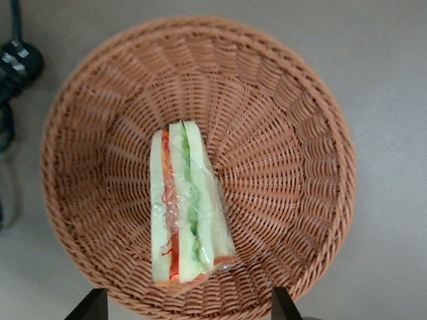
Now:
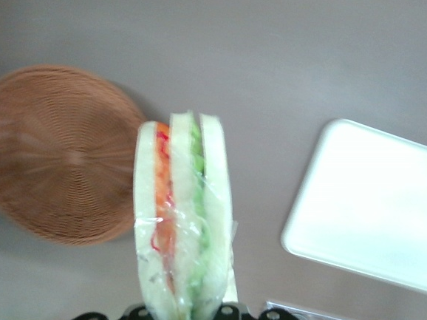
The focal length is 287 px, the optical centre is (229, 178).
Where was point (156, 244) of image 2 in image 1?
moved
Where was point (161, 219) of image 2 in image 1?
moved
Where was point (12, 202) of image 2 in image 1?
[81, 220]
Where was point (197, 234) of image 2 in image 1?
moved
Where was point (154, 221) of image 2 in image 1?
moved
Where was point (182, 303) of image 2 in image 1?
moved
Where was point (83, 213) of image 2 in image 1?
hidden
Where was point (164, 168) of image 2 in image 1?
moved
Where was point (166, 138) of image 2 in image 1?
moved
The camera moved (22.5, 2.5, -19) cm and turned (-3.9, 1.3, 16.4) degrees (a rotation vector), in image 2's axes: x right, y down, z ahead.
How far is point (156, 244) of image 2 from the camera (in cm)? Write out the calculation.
In image 1: it moved, so can't triangulate
Depth by eye ≈ 11.3 cm
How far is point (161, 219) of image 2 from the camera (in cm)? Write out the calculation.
In image 1: it moved, so can't triangulate
Depth by eye ≈ 11.6 cm
